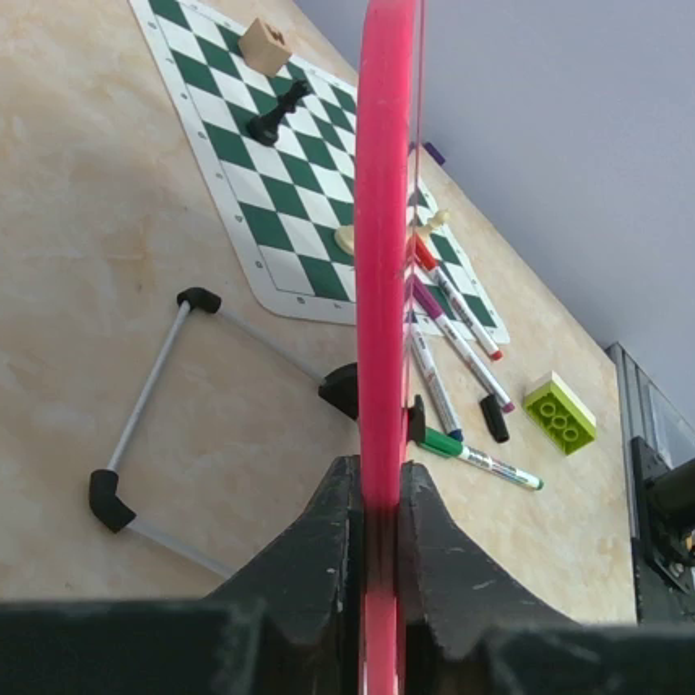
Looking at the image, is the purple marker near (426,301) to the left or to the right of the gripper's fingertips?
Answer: right
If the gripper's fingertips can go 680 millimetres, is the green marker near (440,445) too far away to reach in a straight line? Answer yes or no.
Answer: No
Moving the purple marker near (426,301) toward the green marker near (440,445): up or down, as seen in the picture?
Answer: down
